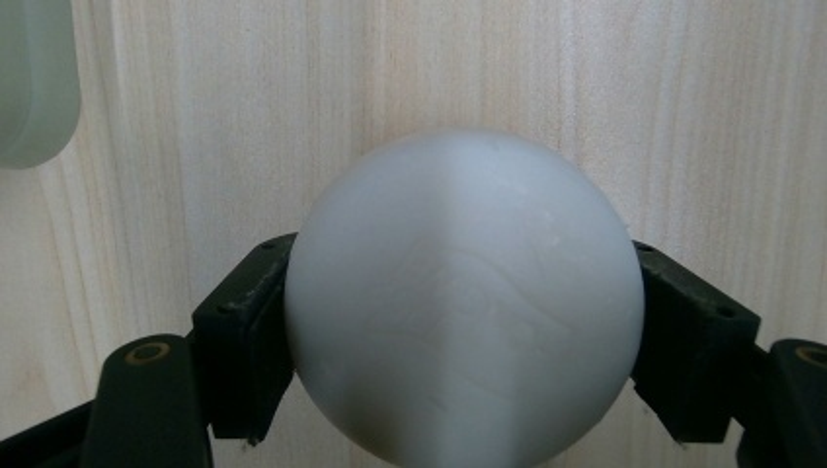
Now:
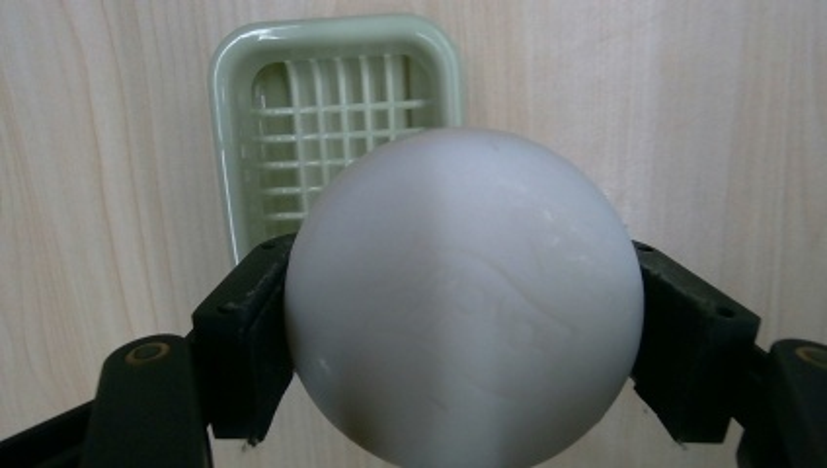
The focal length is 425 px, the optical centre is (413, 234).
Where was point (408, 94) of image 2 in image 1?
out of view
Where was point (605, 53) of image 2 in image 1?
out of view
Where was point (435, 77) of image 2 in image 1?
out of view
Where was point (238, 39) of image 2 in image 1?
out of view
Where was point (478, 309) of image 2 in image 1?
moved
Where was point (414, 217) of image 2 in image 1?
moved
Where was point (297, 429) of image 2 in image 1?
out of view
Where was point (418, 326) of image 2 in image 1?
moved
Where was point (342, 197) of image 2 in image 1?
moved
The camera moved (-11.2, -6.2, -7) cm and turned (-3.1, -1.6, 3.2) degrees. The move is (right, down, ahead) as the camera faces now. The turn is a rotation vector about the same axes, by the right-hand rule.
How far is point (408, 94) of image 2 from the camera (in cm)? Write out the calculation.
Match in image 1: out of view, so can't triangulate
Depth ≈ 16.5 cm
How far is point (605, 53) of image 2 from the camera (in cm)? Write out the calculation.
Match in image 1: out of view, so can't triangulate
Depth ≈ 16.3 cm
